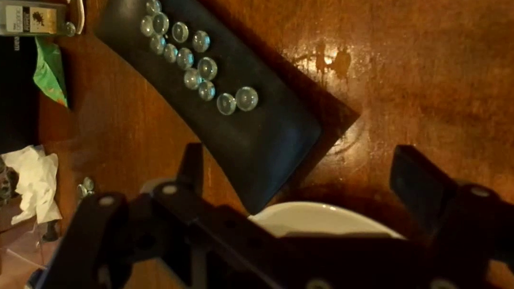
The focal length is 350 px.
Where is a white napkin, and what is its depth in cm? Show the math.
Location: (35, 165)
Edge pixels: (28, 146), (39, 223)
Span in pixels = sqrt((39 - 28)**2 + (223 - 146)**2) = 78 px
Real span ~ 12.7 cm
Depth = focal length * real span / span in pixels = 350 * 12.7 / 78 = 57.0 cm
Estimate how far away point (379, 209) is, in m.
0.254
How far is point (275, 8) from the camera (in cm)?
27.6
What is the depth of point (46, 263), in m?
0.641
